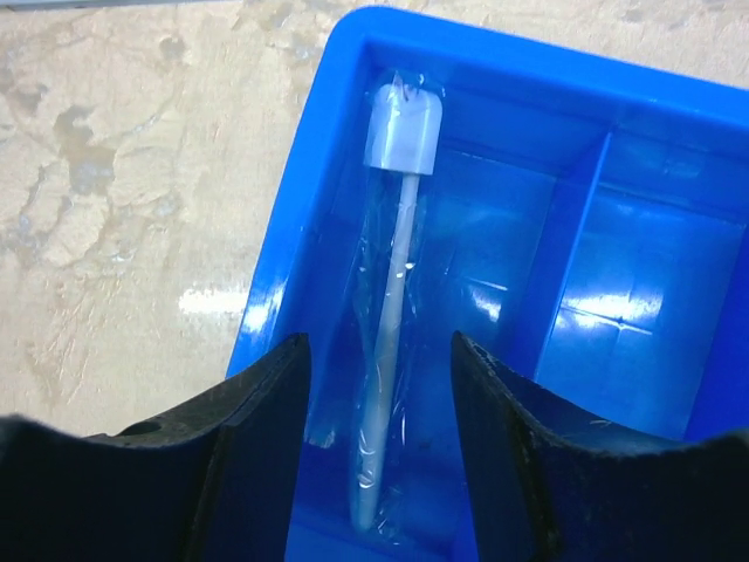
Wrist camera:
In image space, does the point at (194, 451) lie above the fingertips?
No.
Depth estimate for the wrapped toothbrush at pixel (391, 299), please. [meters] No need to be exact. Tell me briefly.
It's roughly 0.16m from the lens.
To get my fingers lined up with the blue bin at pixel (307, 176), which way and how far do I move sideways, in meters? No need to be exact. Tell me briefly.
0.02m to the left to line up with the blue bin at pixel (307, 176).
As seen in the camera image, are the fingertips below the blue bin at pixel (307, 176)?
Yes.
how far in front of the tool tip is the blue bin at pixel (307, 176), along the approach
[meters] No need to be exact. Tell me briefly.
That'd be 0.03m.
